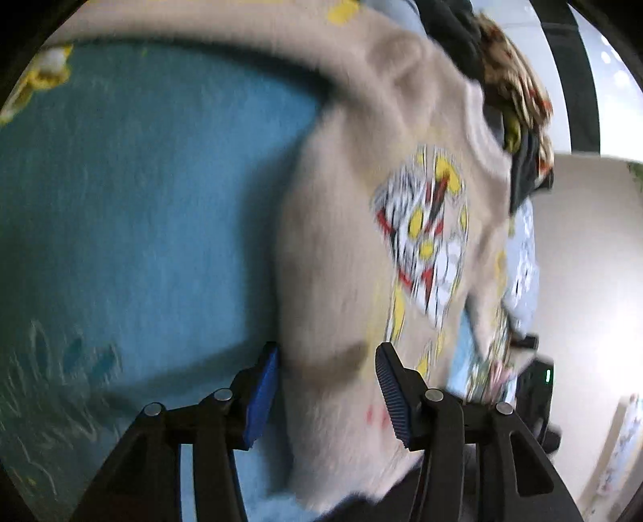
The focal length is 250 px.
How far is the blue patterned cloth located at (152,209) located from the surface at (310,362)? Use cm.
approx 10.4 cm

Can you measure the surface at (360,153) to the surface at (259,177)? Use cm.
Estimated: 6.7 cm.

Which lies at a shorter distance from the camera: the blue patterned cloth located at (152,209) or the surface at (371,373)?
Pretty sure it's the blue patterned cloth located at (152,209).

Find the distance between the surface at (323,332) and the camera. Use cm.
The depth is 12.1 cm.

Does the surface at (140,229) sit beyond the 15 cm mark from the camera? Return a boolean.
False

Need the closer of the surface at (310,362) and the surface at (360,153) to the camera.
the surface at (310,362)

Taking depth into account, what's the distance between the surface at (263,85) and the surface at (371,373)? Use cm.
Straight line: 18.6 cm.

